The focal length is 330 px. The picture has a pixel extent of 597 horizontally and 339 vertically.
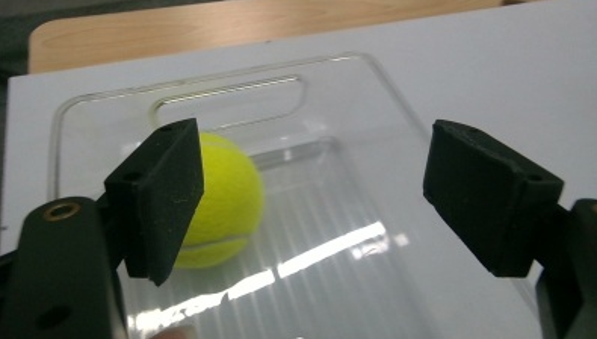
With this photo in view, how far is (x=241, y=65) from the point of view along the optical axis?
0.895ft

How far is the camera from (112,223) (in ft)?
0.238

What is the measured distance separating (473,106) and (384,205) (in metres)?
0.137

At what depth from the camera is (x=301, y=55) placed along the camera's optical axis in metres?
0.289

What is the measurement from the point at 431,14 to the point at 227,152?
13.88 inches

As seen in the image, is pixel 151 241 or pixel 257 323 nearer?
pixel 151 241

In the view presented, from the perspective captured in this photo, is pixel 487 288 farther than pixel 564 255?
Yes

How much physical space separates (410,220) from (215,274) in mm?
124

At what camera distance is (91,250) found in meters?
0.059

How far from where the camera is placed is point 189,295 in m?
0.169

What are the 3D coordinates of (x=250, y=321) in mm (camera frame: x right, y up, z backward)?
(-25, -78, -166)

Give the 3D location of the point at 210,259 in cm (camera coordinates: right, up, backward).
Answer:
(-4.2, -4.3, -15.7)

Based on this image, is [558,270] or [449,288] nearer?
[558,270]

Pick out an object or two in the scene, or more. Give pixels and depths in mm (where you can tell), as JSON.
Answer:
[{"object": "clear plastic tray", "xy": [366, 289]}, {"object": "yellow tennis ball", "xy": [225, 199], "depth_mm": 150}]

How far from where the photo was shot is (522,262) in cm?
8.0

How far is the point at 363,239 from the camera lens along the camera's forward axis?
0.656 ft

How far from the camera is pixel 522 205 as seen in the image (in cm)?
7.5

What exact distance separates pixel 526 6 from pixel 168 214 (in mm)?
474
